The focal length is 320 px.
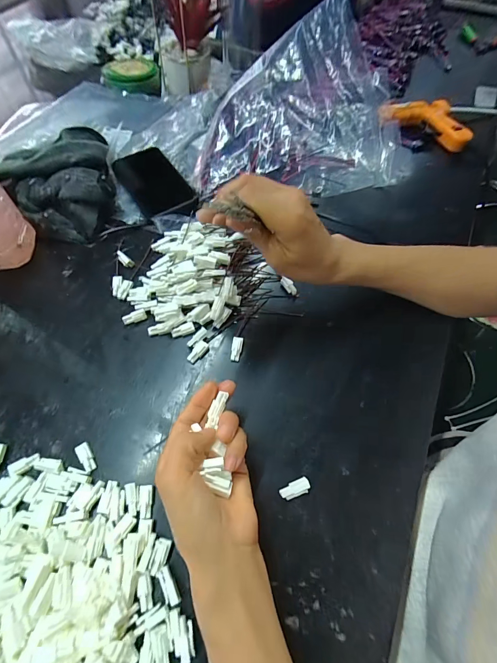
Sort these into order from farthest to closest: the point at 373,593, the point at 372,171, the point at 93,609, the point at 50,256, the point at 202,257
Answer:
1. the point at 372,171
2. the point at 50,256
3. the point at 202,257
4. the point at 373,593
5. the point at 93,609

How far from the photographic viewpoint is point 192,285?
348 mm

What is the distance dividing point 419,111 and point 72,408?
67.0 cm

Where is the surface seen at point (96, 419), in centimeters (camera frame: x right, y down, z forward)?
(-14.6, 8.5, 29.5)

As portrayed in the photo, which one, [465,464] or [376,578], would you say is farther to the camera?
[465,464]

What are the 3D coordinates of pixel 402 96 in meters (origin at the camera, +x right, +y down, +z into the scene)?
(0.291, -0.444, 0.647)

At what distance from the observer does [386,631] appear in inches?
8.73

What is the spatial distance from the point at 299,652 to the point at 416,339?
0.292 m

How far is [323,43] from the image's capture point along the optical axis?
1.293 feet

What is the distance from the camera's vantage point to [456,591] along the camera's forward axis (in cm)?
23.7

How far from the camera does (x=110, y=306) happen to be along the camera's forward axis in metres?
0.366

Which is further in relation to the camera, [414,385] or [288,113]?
[288,113]

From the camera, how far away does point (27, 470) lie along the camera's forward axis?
26.6cm

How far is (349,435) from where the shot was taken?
29.3 centimetres

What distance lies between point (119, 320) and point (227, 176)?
24.6 centimetres

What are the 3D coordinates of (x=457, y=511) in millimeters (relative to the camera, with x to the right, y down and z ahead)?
(191, 165, 290)

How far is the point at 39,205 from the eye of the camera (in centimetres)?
40.8

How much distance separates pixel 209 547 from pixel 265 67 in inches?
20.49

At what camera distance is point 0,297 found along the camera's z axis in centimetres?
37.0

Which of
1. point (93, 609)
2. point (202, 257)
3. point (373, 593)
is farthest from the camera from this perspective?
point (202, 257)

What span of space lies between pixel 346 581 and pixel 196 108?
64.2 centimetres

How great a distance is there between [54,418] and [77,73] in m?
0.744
